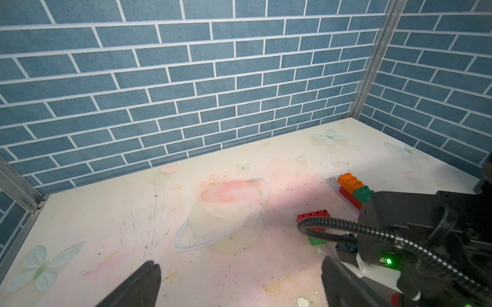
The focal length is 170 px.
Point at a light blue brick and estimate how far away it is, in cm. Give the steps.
Location: (221, 50)
Opposite edges: (191, 53), (233, 49)
Size in pixels = sqrt((233 - 191)^2 + (53 - 49)^2) = 42 px
Physical size ≈ 11.1 cm
Depth = focal length * physical size / size in pixels = 170 * 11.1 / 42 = 44.9 cm
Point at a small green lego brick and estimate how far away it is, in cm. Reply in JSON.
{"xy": [362, 193], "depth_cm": 38.5}
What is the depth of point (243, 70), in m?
0.50
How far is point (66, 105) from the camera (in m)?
0.40
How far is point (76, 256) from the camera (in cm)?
34.0
